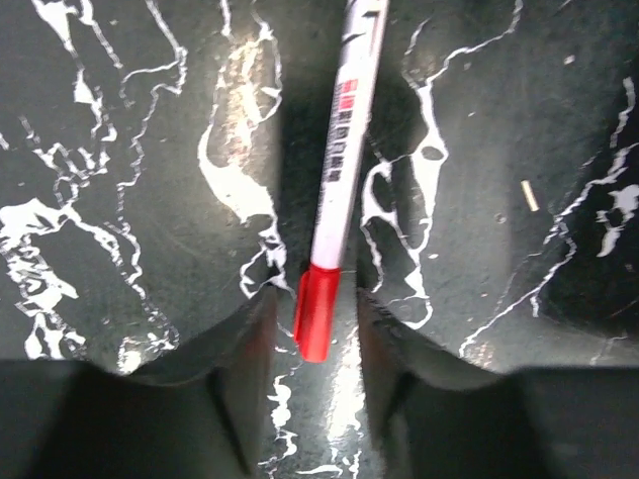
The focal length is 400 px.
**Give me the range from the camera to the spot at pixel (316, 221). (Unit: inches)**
5.1

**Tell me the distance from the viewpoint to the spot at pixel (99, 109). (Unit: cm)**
12.3

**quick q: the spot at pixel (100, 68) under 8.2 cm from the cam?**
No.

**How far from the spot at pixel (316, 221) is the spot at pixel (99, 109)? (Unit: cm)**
7.7

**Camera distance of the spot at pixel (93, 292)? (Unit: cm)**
15.7

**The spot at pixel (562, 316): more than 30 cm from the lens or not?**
No.

